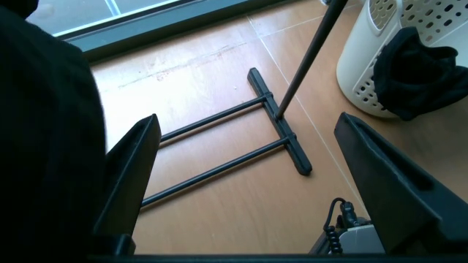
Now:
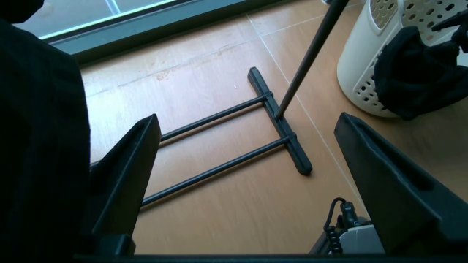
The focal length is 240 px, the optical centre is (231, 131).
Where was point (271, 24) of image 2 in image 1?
[271, 25]
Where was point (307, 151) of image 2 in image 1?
[307, 152]
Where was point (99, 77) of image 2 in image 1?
[99, 78]
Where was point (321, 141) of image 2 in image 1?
[321, 141]
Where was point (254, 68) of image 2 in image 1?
[254, 68]
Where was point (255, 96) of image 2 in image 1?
[255, 96]
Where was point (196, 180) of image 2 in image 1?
[196, 181]
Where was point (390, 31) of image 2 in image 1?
[389, 31]
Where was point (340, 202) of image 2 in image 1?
[340, 202]
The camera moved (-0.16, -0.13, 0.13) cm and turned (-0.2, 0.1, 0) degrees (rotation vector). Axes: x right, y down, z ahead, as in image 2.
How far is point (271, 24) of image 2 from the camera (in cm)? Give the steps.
Match in image 1: (271, 25)
Lens distortion: small
Corrected for the turn = (271, 25) rotated by (0.2, -0.1, 0) degrees = (271, 24)
Shift in x = 271 − 271 = 0 px, too small to triangulate
Depth by eye ≈ 85.8 cm
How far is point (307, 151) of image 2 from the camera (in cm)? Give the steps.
Match in image 1: (307, 152)
Lens distortion: small
Corrected for the turn = (307, 152) rotated by (0.2, -0.1, 0) degrees = (307, 151)
Shift in x = 307 − 307 = 0 px, too small to triangulate
Depth by eye ≈ 69.3 cm
